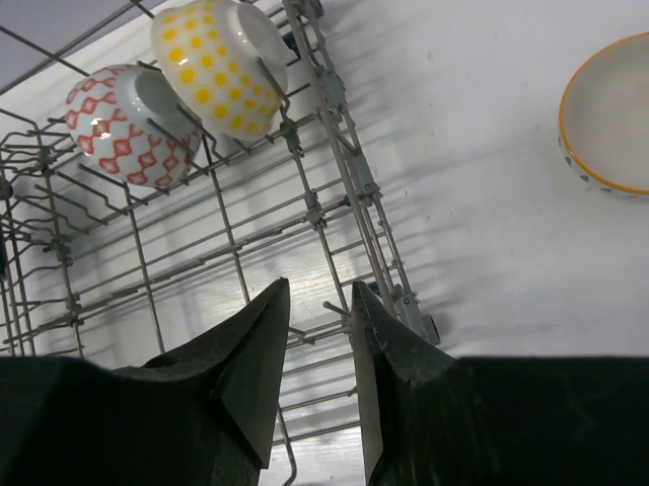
distance camera the orange-rimmed bowl @ (607, 116)
A rough figure will do.
Answer: From the lens, the orange-rimmed bowl @ (607, 116) is about 31 cm away.
I'm wondering how far the surface at (19, 203) is from the surface at (373, 277). A rough figure will do.
Answer: As the crow flies, the surface at (373, 277) to the surface at (19, 203) is 50 cm.
Give me the range from the camera to the yellow-dotted cream bowl @ (219, 66). A rough figure will do.
Answer: The range from the camera to the yellow-dotted cream bowl @ (219, 66) is 28 cm.
Give me the depth of the surface at (110, 84). A rough figure will do.
Answer: Along the camera's viewing axis, the surface at (110, 84) is 33 cm out.
From the camera's point of view, is the red-patterned bowl @ (122, 122) more than 10 cm away? Return a boolean.
Answer: true
How much is the distance from the red-patterned bowl @ (122, 122) to the yellow-dotted cream bowl @ (219, 66)? A rough figure will do.
Answer: The direct distance between the red-patterned bowl @ (122, 122) and the yellow-dotted cream bowl @ (219, 66) works out to 10 cm.
Give me the depth of the surface at (19, 203). A rough figure will do.
Answer: The distance between the lens and the surface at (19, 203) is 53 cm.
